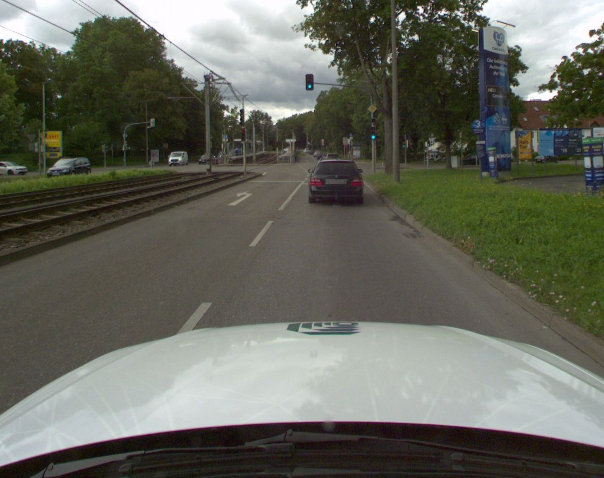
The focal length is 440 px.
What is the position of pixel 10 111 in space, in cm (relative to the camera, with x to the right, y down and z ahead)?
(-2080, -902, 3078)

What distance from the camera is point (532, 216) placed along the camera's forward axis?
23.0ft

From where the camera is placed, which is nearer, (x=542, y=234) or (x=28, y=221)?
(x=542, y=234)

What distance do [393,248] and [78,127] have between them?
61.9m

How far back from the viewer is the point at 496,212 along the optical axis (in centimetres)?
763

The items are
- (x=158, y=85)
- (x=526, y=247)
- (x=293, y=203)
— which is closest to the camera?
(x=526, y=247)

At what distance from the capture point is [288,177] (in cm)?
2803

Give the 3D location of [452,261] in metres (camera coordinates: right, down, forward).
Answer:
(2.21, 0.30, 6.52)

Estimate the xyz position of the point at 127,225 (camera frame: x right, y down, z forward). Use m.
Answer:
(-3.87, -0.33, 9.97)

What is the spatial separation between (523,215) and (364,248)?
2.72 m

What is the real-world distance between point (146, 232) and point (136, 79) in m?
73.0

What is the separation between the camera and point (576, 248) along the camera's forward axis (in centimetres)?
513

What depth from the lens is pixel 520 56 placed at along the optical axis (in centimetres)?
2602

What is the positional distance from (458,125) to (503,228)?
858 inches

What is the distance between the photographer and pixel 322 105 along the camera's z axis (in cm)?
7397

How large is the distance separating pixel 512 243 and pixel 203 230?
237 inches

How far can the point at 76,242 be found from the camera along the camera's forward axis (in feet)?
26.4

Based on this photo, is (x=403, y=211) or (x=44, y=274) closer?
(x=44, y=274)

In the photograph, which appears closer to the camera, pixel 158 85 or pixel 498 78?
pixel 498 78

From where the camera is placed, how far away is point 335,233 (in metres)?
9.05

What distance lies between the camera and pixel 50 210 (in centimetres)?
1173

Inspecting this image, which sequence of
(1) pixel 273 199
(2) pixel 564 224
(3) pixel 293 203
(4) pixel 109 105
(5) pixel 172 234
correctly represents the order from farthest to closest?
(4) pixel 109 105, (1) pixel 273 199, (3) pixel 293 203, (5) pixel 172 234, (2) pixel 564 224

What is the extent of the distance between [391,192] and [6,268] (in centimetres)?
1105
